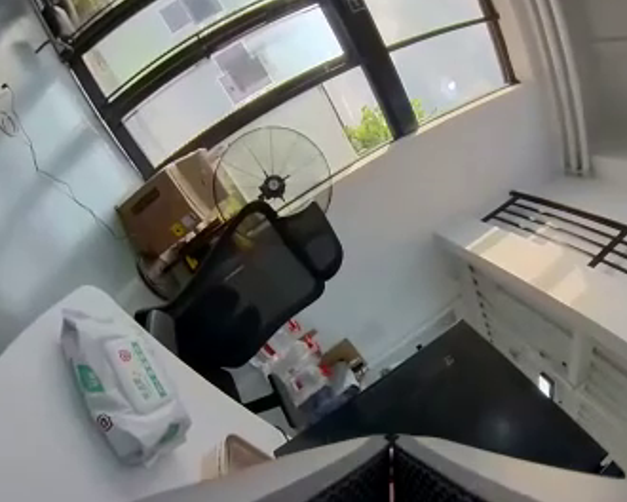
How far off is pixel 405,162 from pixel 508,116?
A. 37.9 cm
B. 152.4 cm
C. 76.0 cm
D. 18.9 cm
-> B
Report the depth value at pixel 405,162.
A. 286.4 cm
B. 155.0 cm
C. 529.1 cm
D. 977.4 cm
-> A
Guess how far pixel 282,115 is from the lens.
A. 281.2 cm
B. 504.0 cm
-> A
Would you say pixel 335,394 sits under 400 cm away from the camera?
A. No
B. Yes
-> B
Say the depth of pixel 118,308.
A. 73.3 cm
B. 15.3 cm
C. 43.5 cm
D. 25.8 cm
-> C
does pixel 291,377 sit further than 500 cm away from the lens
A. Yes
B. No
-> B
